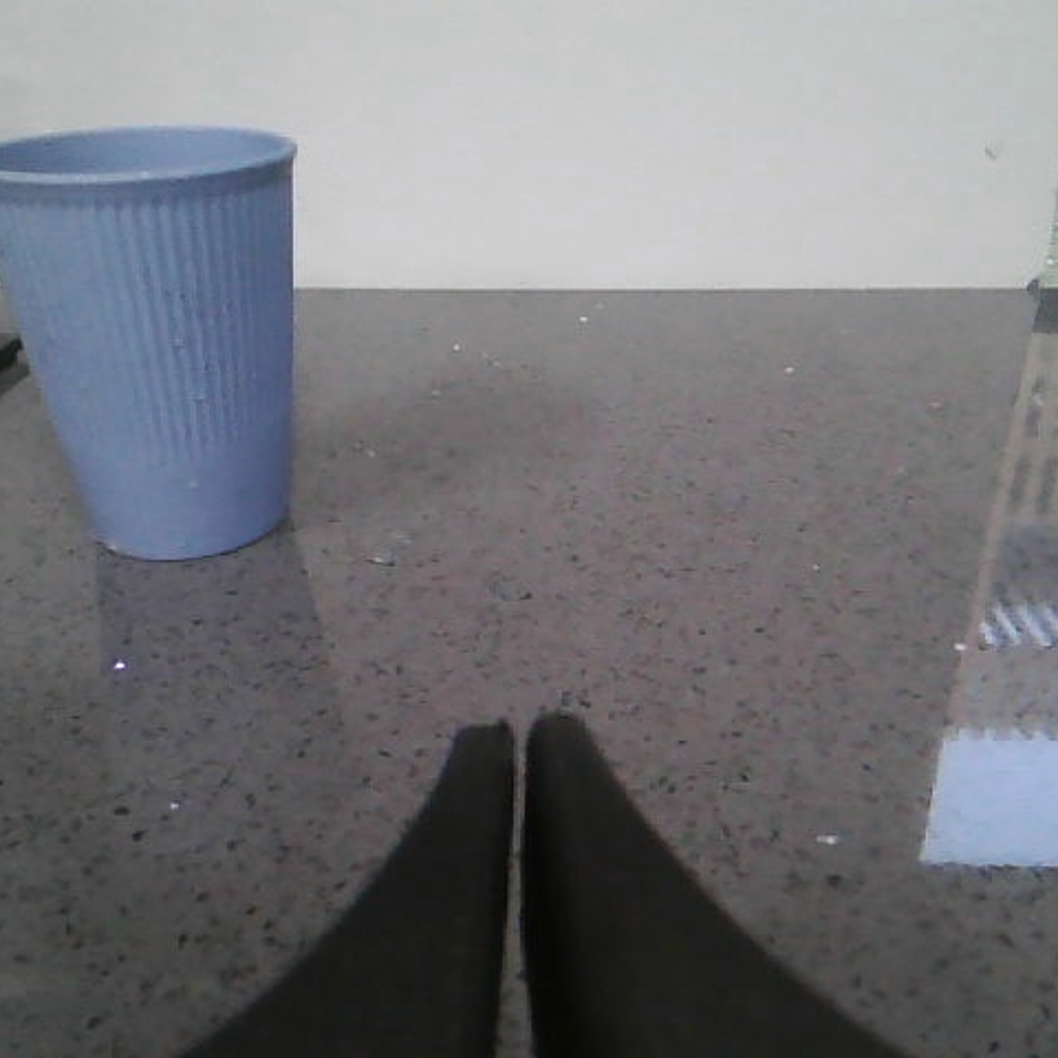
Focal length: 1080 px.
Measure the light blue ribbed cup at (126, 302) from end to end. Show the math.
Real size ~ 12.3 cm
Edge pixels: (126, 128), (126, 554)
Size in the image = 554 - 128 = 426 px
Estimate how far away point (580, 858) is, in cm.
8.4
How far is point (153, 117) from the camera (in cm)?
52.3
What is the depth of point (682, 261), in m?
0.543
